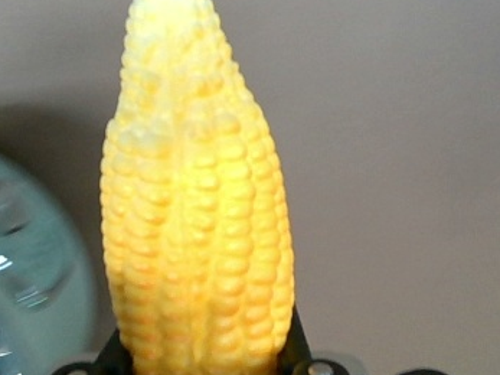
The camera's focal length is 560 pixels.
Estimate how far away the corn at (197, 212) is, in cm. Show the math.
Actual span ≈ 4.0 cm
Edges: (103, 218), (286, 207)
Span in the image = √((286 - 103)² + (218 - 207)²) = 183 px
Distance = focal length × actual span / span in the image = 560 × 4.0 / 183 = 12.2 cm
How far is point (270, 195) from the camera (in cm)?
12.1
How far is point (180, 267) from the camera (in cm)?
11.5
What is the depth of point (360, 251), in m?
0.432
